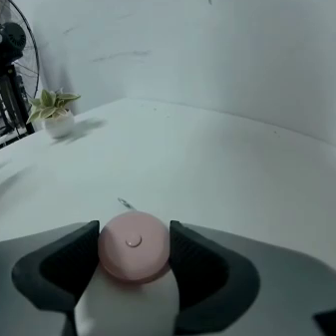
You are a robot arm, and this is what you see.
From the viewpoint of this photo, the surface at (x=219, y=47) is 26.5cm away.
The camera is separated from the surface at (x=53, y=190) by 13.8cm.
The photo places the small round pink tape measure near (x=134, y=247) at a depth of 9.8cm.
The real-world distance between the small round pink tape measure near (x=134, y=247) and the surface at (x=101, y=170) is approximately 10.6cm.
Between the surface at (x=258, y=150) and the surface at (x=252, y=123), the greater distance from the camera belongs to the surface at (x=252, y=123).
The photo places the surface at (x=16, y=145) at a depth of 20.0cm.
